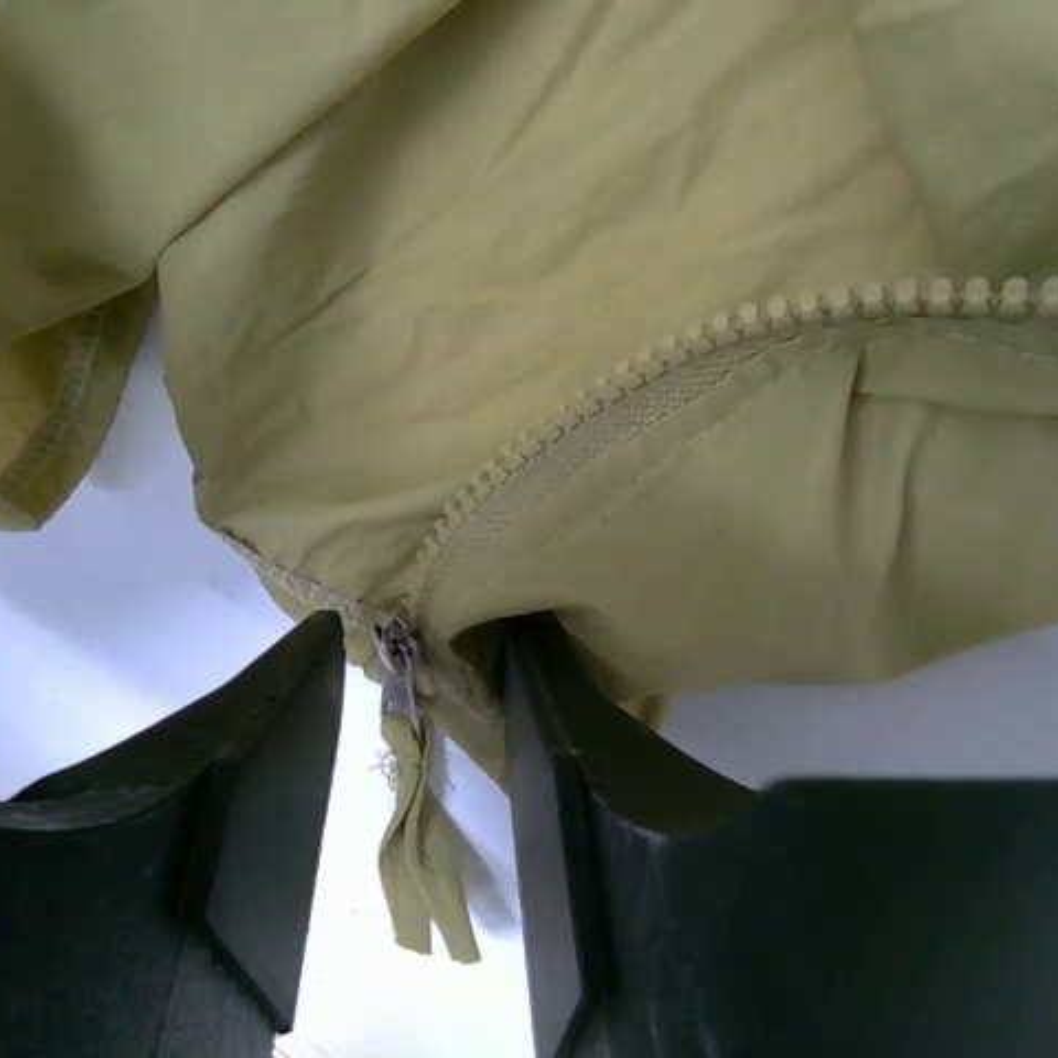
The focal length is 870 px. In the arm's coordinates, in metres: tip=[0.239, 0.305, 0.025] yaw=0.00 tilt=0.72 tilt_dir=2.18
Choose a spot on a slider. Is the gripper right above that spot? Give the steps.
Slider: pixel (395, 646)
Going straight down, the gripper lands at: (419, 633)
Error right in the picture: about -0.004 m
Error up in the picture: about -0.003 m
Picture right, in the arm's axes = (cos(yaw), sin(yaw)) = (cos(0.00), sin(0.00)) = (1.000, 0.000)
Picture up, in the arm's axes = (-sin(yaw), cos(yaw)) = (0.000, 1.000)
Move = error right * picture right + error up * picture up = -0.004 * (1.000, 0.000) + (-0.003) * (0.000, 1.000) = (-0.004, -0.003) m
Goal = tip + move = (0.239, 0.305) + (-0.004, -0.003) = (0.235, 0.302) m
Length of the move = sqrt((-0.004)^2 + (-0.003)^2) = 0.005 m
Lined up (within 0.02 m)? 0.005 < 0.02, so yes
